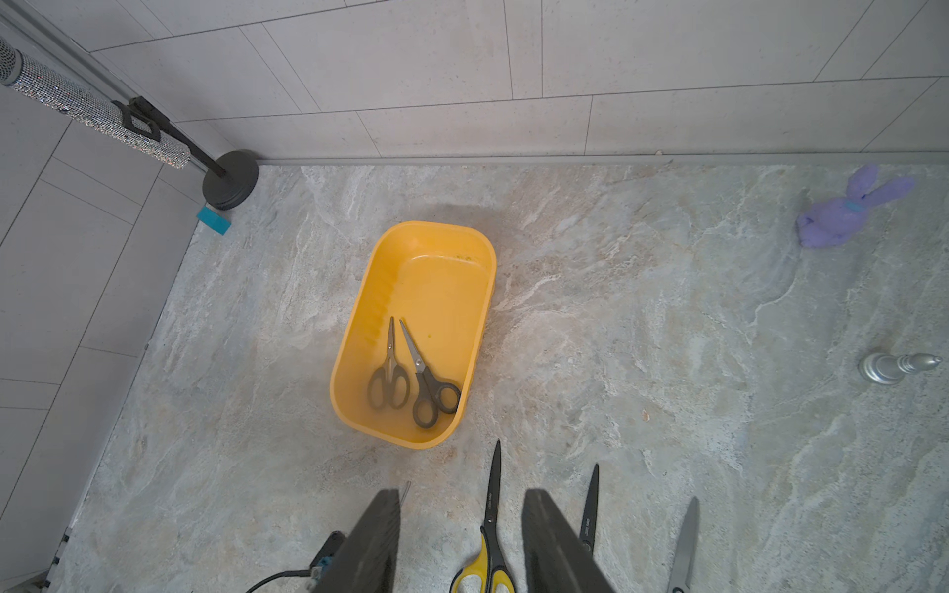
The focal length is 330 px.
**Fingertips to the slim black-handled steel scissors located at (390, 371): how far? A rough figure will do.**
~15 in

**What move do the gripper fingers need, in their own frame, to reach the yellow-and-black scissors located at (489, 569)? A rough figure will do.**
Right: 1 in, down: 12 in, forward: 6 in

**Sideways, where's the silver-bladed scissors located at (683, 561) compared to the fingertips? A rough figure will do.**
Right: 8 in

**Robot, how far forward along the gripper's axis is the silver-bladed scissors located at (683, 561) from your fingertips? A rough figure will do.**
~5 in

**Which one, up or down in the camera frame, makes the tool point straight at the silver-bladed scissors located at (683, 561)?**
Down

